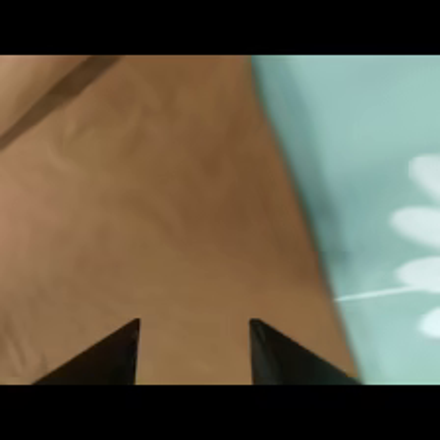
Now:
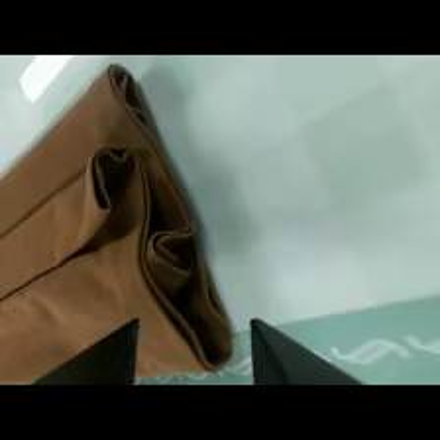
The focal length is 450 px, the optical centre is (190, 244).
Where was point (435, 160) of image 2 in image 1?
out of view
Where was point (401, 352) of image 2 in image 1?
out of view
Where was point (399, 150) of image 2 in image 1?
out of view
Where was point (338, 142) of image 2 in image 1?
out of view
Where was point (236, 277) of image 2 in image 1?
out of view
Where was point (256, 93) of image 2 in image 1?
out of view
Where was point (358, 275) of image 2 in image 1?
out of view
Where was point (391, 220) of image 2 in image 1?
out of view
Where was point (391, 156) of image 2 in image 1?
out of view
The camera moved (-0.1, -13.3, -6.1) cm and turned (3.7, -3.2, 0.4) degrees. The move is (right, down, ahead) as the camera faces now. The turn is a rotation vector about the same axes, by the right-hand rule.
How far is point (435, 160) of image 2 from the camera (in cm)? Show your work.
In image 1: out of view, so can't triangulate
Estimated depth ≈ 16.7 cm
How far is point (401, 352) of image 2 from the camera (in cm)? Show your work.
In image 1: out of view, so can't triangulate
Estimated depth ≈ 19.0 cm
